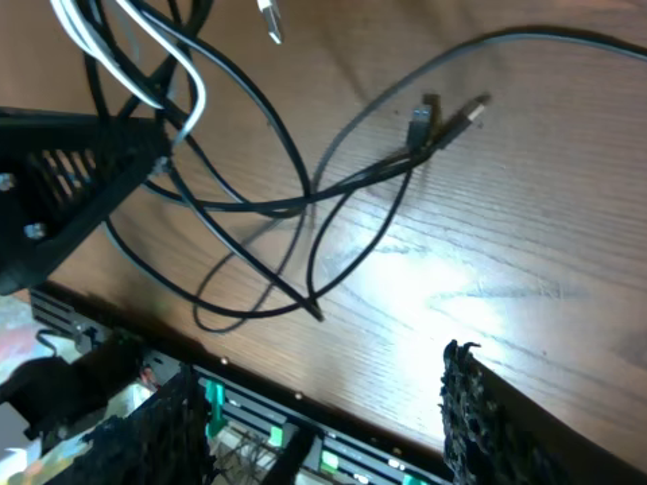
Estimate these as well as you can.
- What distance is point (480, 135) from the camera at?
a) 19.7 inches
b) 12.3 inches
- b
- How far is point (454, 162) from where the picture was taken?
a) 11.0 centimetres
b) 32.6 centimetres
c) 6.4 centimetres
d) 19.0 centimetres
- b
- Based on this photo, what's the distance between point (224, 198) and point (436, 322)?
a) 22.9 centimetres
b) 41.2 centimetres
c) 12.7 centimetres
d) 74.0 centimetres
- a
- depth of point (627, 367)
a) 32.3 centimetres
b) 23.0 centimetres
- a
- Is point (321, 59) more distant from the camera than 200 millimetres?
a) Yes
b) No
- a
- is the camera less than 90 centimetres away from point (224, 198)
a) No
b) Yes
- b
